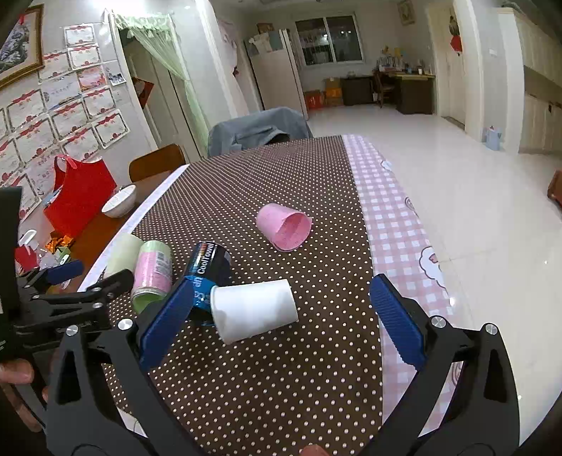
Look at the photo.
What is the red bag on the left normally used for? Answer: Carrying things
is the pink cup at (284, 228) closer than 0.7m to the camera
Reply YES or NO. Answer: YES
For my depth test, please say which of pixel (252, 47) and pixel (280, 210) is the farther object. Answer: pixel (252, 47)
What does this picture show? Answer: A robotic gripper reaches over a table with a dark polka-dot cloth, where several cup-like or can-like objects stand or lie on their sides, in a room with papers on the wall and a pale floor.
what depth is the white cup at (253, 309) at Answer: 0.219m
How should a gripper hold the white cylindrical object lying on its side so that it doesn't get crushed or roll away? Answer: Gently, around its sides
Pixel (292, 337) vs pixel (365, 70), which is nearer the lens? Answer: pixel (292, 337)
